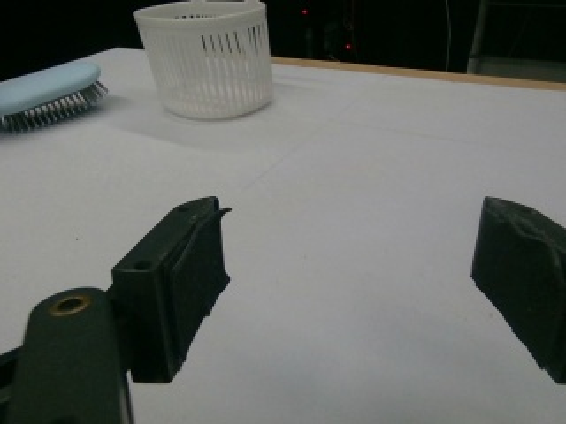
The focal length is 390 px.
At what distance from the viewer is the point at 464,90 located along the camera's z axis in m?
0.396

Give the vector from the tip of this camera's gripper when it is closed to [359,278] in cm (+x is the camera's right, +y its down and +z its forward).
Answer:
(2.1, 2.8, 8.6)

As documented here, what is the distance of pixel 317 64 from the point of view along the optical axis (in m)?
0.548

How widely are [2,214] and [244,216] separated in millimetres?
174

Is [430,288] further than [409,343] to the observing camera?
Yes

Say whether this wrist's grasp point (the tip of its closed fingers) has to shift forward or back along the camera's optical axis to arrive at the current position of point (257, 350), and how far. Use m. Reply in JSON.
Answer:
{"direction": "forward", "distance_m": 0.059}

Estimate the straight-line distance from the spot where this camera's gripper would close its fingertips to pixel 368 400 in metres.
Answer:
0.076

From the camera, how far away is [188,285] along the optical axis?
0.259 feet

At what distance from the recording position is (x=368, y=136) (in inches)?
12.91

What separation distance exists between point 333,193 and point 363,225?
0.134ft

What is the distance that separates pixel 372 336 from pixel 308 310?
0.033 meters

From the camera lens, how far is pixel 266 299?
0.632 feet

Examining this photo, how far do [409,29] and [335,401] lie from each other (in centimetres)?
175.1

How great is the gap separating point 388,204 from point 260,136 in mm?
149

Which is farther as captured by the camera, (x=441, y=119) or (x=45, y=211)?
(x=441, y=119)

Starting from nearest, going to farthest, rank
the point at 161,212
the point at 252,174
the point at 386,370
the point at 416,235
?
the point at 386,370
the point at 416,235
the point at 161,212
the point at 252,174

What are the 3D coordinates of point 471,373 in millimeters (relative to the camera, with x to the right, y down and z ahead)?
(76, 65, 148)

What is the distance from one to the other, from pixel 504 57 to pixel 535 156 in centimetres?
136.4

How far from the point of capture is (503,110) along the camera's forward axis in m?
0.346

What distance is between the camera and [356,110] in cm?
37.9

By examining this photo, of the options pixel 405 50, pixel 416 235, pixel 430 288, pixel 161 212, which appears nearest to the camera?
pixel 430 288

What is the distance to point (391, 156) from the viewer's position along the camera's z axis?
0.297 m

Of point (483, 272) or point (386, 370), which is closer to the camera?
point (483, 272)

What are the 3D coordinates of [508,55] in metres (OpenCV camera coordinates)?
(0.836, -0.582, 1.349)

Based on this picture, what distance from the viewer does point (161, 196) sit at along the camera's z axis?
28.2 cm

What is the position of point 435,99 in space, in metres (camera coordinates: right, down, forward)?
(0.158, -0.116, 0.382)

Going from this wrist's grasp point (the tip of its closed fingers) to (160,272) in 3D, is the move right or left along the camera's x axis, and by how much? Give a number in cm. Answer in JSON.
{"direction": "left", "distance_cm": 4.1}
